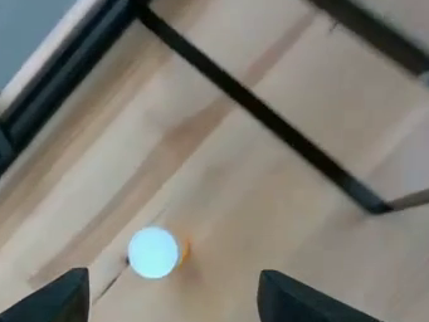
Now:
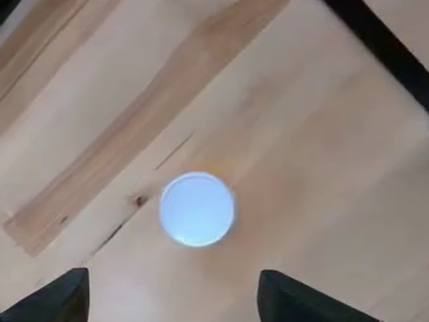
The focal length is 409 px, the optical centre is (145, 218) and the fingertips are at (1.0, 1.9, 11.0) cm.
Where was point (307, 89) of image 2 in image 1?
[246, 173]
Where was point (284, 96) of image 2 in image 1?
[230, 179]
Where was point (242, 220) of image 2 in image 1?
[207, 270]
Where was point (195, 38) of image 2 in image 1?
[165, 142]
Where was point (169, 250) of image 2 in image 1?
[153, 296]
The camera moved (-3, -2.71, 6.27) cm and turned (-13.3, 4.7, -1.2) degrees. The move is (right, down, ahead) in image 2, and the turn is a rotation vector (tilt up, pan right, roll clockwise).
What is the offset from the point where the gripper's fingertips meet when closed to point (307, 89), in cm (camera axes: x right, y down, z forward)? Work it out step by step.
Match in image 1: (246, 173)
Lens distortion: small
With the camera's turn undone = (246, 173) rotated by (13.3, -4.7, 1.2) degrees = (217, 76)
Parallax in x = 217 - 307 = -90 px
Pixels from centre = 217 - 145 = 72 px
Depth = (focal length * move right - pixels from centre * move ahead) / parallax = (409 * (-3) - 72 * 6.27) / (-90) = (-1227 - 451.44) / (-90) = -1678.44 / (-90) = 18.6 cm
Right of the camera = (x - centre x) * depth / focal length = (307 - 145) * 18.6 / 409 = 7.4 cm
Down from the camera = (y - centre y) * depth / focal length = (89 - 218) * 18.6 / 409 = -5.9 cm
From the fingertips = (right, down, depth) - fingertips = (7.4, -5.9, 18.6) - (1.0, 1.9, 11.0) = (6.4, -7.8, 7.6) cm
Between the fingers? no
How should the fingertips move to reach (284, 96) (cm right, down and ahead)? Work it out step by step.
Match in image 1: (230, 179)
Lens distortion: small
With the camera's turn undone = (230, 179) rotated by (13.3, -4.7, 1.2) degrees = (201, 82)
Parallax in x = 201 - 284 = -83 px
Pixels from centre = 201 - 145 = 56 px
Depth = (focal length * move right - pixels from centre * move ahead) / parallax = (409 * (-3) - 56 * 6.27) / (-83) = (-1227 - 351.12) / (-83) = -1578.12 / (-83) = 19.0 cm
Right of the camera = (x - centre x) * depth / focal length = (284 - 145) * 19.0 / 409 = 6.5 cm
Down from the camera = (y - centre y) * depth / focal length = (96 - 218) * 19.0 / 409 = -5.7 cm
From the fingertips = (right, down, depth) - fingertips = (6.5, -5.7, 19.0) - (1.0, 1.9, 11.0) = (5.5, -7.6, 8.0) cm
Between the fingers? no
